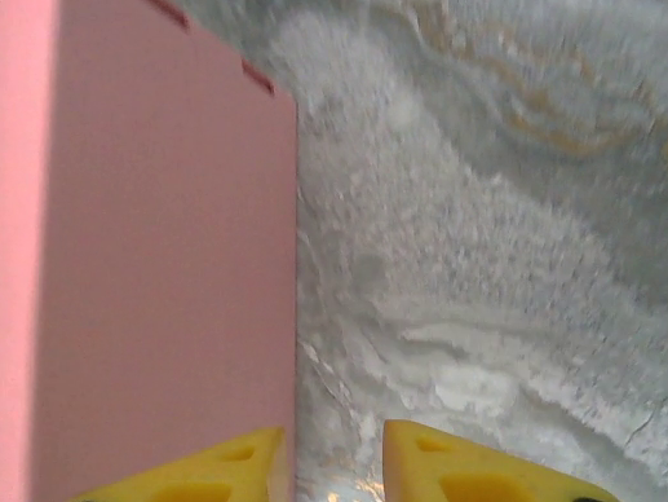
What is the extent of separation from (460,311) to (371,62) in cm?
9.2

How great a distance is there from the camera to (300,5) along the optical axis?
19.5 cm

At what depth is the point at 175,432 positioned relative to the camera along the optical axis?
0.12 m

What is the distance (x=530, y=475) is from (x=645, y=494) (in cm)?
9.1

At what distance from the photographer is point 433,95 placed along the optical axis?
0.17 m

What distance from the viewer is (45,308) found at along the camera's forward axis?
92 mm

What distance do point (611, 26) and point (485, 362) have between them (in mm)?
106

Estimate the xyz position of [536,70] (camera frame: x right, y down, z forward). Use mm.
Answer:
(62, -56, 156)

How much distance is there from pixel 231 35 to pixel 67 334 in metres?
0.15

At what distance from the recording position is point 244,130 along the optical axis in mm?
156

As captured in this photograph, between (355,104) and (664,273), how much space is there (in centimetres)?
11.0

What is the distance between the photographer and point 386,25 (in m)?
0.18

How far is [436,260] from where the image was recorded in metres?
0.16

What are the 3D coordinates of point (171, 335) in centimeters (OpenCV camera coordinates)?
(-4.0, 2.1, 12.2)

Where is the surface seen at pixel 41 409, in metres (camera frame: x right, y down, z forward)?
(-0.053, 0.029, 0.090)

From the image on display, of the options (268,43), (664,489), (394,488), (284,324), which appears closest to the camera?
(394,488)

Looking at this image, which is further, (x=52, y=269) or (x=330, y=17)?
(x=330, y=17)

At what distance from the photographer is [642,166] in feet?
0.46

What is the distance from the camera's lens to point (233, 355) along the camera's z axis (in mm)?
146

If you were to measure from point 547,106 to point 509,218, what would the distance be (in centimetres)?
3.5

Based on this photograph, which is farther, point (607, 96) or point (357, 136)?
point (357, 136)

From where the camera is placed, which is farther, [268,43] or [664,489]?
[268,43]

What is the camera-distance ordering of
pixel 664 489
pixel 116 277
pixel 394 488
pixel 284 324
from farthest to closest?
pixel 284 324
pixel 664 489
pixel 116 277
pixel 394 488
